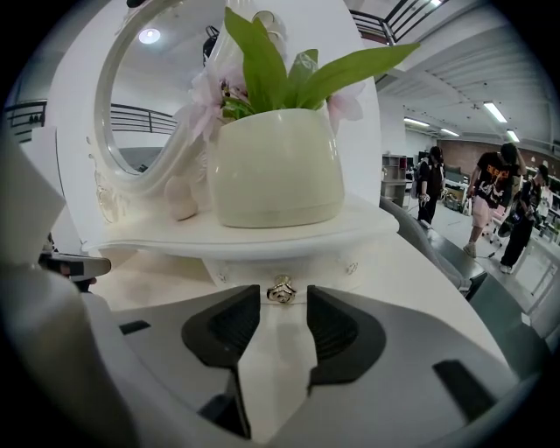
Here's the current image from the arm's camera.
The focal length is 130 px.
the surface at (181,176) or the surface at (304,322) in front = the surface at (304,322)
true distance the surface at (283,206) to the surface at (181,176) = 8.6 in
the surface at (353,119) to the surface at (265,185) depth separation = 0.8 in
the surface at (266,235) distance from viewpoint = 3.4 in
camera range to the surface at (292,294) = 4.0 in
